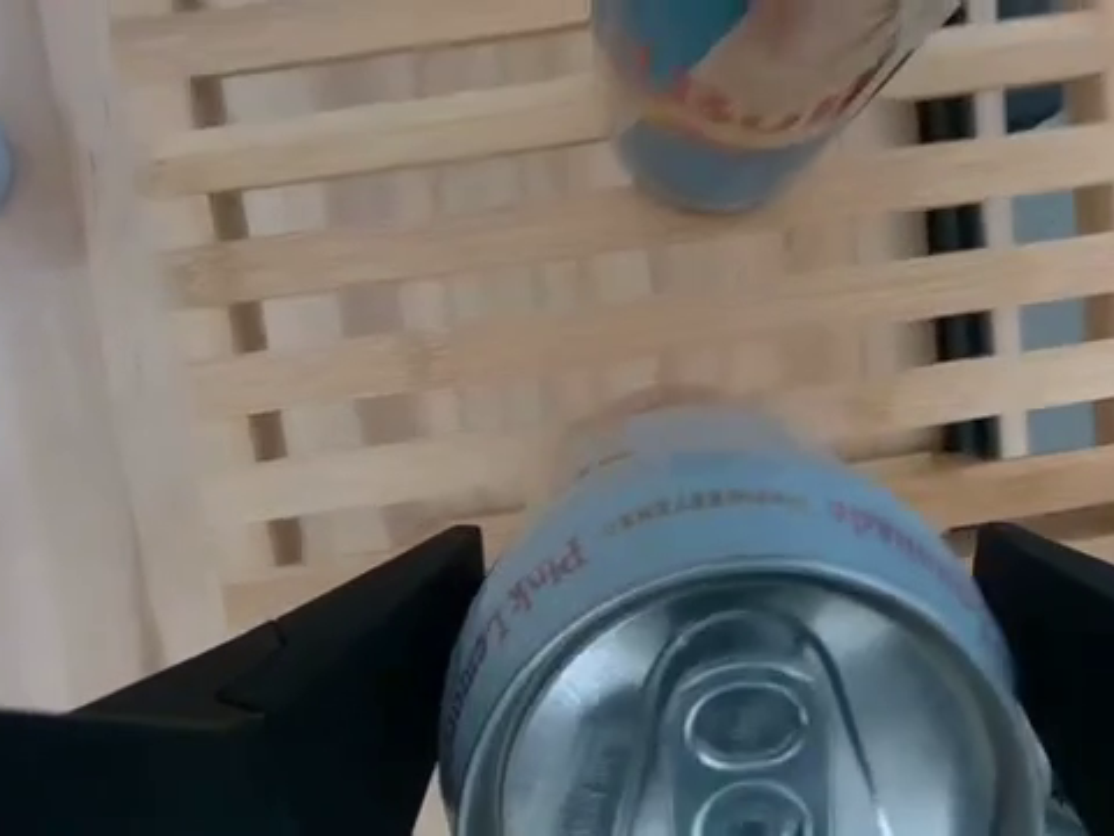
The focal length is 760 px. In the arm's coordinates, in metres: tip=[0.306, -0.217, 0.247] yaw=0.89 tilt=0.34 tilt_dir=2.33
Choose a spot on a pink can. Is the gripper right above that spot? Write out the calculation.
Pink can: pixel (729, 662)
Going straight down, the gripper lands at: (739, 549)
Gap right in the picture ≈ -0.006 m
Gap up in the picture ≈ -0.005 m
Picture right, in the arm's axes = (cos(yaw), sin(yaw)) = (cos(0.89), sin(0.89)) = (0.629, 0.777)
Picture up, in the arm's axes = (-sin(yaw), cos(yaw)) = (-0.777, 0.629)
Move = gap right × picture right + gap up × picture up = -0.006 × (0.629, 0.777) + (-0.005) × (-0.777, 0.629) = (0.000, -0.008) m
New position = tip + move = (0.306, -0.217) + (0.000, -0.008) = (0.306, -0.225) m
Length of the move = √(0.000² + (-0.008)²) = 0.008 m
Lined up (within 0.02 m)? 0.008 < 0.02, so yes
